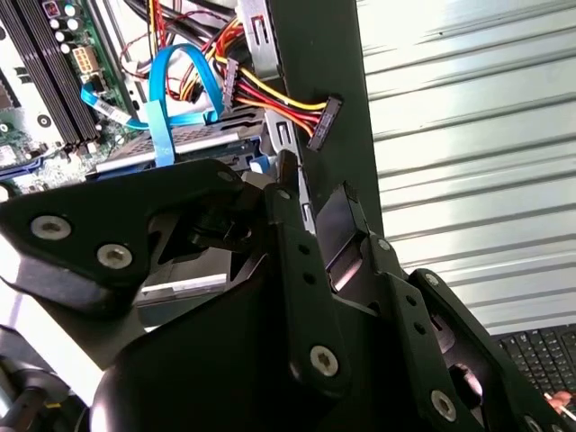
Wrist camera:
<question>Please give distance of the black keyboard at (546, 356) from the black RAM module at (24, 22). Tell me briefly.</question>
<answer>About 794 mm.</answer>
